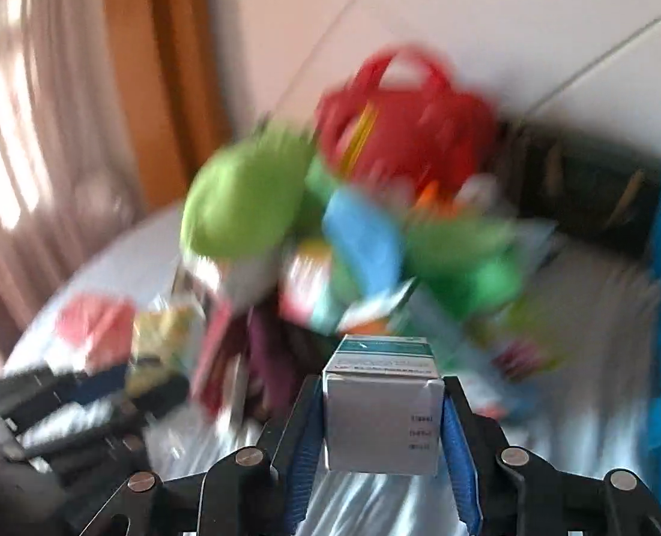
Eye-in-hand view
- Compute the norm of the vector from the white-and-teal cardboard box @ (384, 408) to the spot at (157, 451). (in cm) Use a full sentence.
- The distance of the white-and-teal cardboard box @ (384, 408) from the spot at (157, 451) is about 31.8 cm.
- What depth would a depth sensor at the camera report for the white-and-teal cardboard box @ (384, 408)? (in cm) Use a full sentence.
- The distance from the camera to the white-and-teal cardboard box @ (384, 408) is 9.9 cm.
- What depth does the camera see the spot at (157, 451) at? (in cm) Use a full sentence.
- From where the picture was taken, the spot at (157, 451) is about 30.9 cm away.
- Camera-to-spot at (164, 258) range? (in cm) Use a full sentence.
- Measured from the camera, the spot at (164, 258) is 60.2 cm away.
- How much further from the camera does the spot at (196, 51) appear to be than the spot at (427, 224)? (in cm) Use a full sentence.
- Along the optical axis, the spot at (196, 51) lies beyond the spot at (427, 224) by 53.5 cm.
